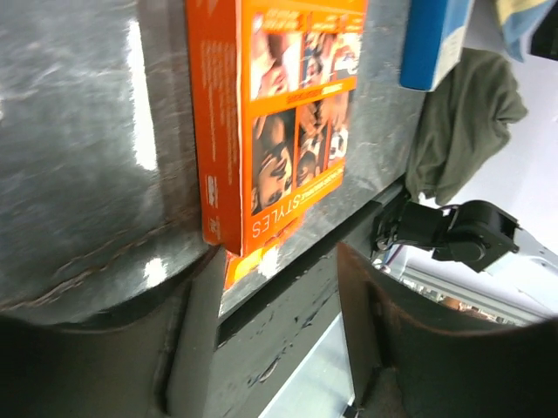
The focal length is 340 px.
- Point x=74, y=206 vs point x=344, y=99: is the first one farther from the camera?
1) Yes 2) No
- 2
- Point x=412, y=188 vs point x=85, y=88: is the first one farther from the camera?
1) No 2) Yes
- 2
- Point x=105, y=72 vs point x=255, y=227: is the first one farther from the camera?
1) No 2) Yes
- 1
- From where this photo was taken, how far away is point x=312, y=379?
1) 63 centimetres 2) 26 centimetres 3) 41 centimetres 4) 97 centimetres
- 3
- Checking: how far is point x=312, y=379 from point x=105, y=72?
1) 17 centimetres 2) 11 centimetres 3) 26 centimetres 4) 40 centimetres
- 4
